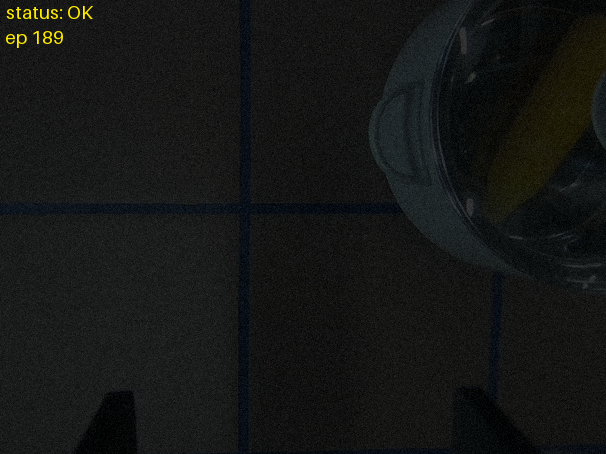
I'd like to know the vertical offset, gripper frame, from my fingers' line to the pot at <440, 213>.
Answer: up 3.6 centimeters
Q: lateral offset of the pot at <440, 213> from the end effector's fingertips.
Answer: right 12.4 centimeters
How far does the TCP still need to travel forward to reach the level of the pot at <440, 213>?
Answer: about 21.6 centimeters
